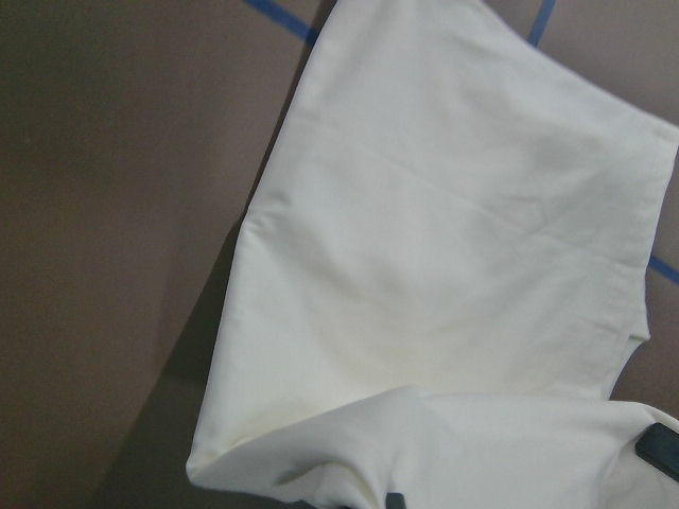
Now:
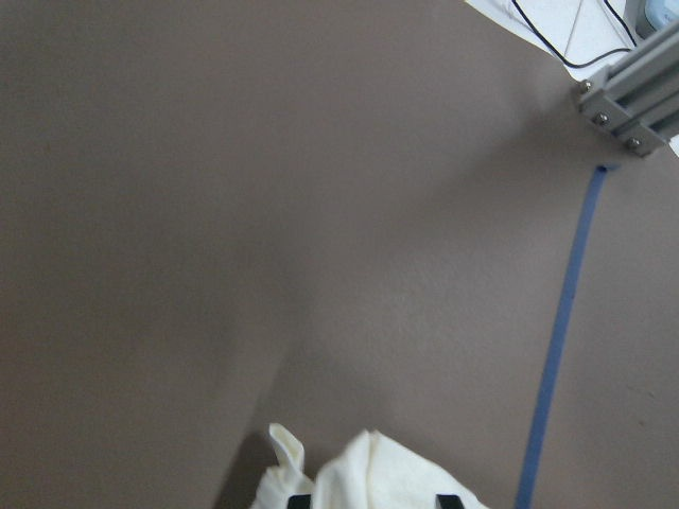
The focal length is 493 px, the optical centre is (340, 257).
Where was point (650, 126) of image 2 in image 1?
out of view
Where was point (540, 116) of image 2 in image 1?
out of view
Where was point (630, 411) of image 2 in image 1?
out of view
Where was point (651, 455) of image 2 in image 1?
[642, 23]
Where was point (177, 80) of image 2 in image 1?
out of view
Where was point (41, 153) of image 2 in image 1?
out of view
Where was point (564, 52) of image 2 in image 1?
out of view
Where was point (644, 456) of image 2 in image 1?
[636, 22]
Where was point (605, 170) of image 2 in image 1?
out of view
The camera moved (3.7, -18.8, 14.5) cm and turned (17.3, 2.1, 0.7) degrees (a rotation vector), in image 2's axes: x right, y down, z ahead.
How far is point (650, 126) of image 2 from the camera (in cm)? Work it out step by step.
Same point in image 1: out of view, so can't triangulate
Estimated depth ~ 35.2 cm
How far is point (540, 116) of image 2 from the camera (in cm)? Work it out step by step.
Same point in image 1: out of view, so can't triangulate
Estimated depth ~ 35.3 cm
